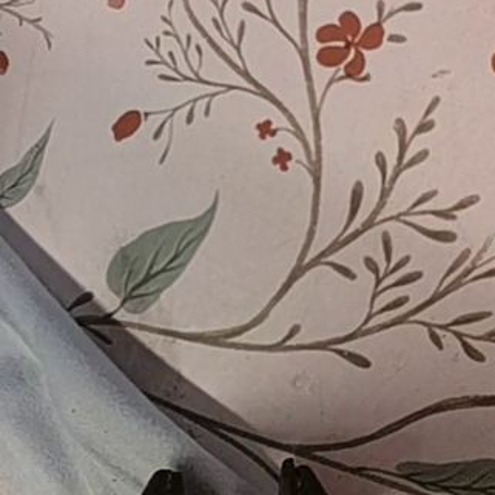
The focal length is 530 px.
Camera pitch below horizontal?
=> Approximately 67°
